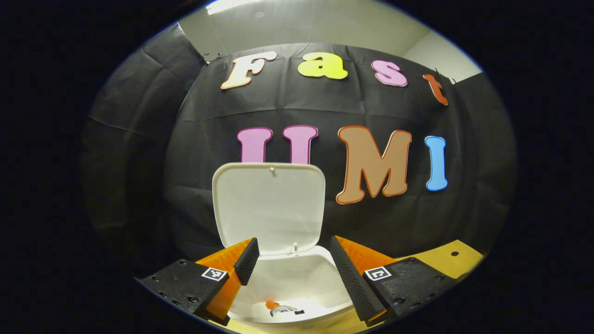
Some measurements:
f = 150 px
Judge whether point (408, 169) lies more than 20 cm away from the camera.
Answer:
Yes.
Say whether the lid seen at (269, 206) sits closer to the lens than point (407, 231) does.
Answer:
Yes.
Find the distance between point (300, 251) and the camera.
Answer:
25.5 cm.
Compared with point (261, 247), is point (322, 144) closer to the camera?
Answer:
No.
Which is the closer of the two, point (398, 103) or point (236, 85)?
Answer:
Point (398, 103).
